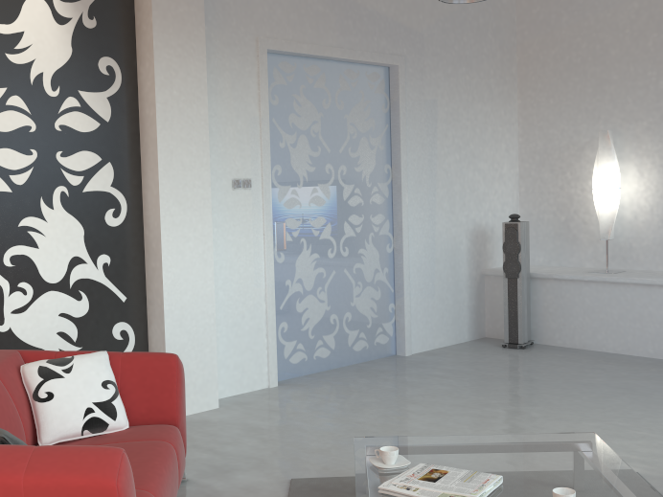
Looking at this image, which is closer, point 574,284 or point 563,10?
point 574,284

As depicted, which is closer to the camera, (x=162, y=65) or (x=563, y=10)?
(x=162, y=65)

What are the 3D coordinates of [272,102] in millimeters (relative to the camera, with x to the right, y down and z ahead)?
(-440, -1087, 6322)

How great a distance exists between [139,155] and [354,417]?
216 centimetres

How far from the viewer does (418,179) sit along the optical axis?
24.2 ft

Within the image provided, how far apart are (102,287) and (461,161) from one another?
3776 millimetres

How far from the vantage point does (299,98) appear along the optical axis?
21.4 feet

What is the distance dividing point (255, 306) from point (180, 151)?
1.34 m

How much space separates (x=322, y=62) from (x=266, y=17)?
2.27 feet

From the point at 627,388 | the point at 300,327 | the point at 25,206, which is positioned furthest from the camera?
the point at 300,327

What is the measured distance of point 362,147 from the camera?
701cm

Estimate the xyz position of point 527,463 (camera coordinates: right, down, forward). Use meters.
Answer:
(0.80, 0.88, 3.48)

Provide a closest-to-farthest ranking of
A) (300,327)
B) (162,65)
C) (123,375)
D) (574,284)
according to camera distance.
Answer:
(123,375), (162,65), (300,327), (574,284)

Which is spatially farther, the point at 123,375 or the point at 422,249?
the point at 422,249

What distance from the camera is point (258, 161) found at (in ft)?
20.1

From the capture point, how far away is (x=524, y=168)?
839 centimetres

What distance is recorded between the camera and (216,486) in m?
4.15

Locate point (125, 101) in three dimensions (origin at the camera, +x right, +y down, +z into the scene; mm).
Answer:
(-1309, -929, 5354)

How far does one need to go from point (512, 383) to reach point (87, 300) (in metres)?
3.05

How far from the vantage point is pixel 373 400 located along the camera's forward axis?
5781 mm

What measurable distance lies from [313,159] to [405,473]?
3.70 metres

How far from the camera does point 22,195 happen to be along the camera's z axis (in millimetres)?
4902

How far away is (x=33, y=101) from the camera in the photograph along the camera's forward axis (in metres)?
4.93
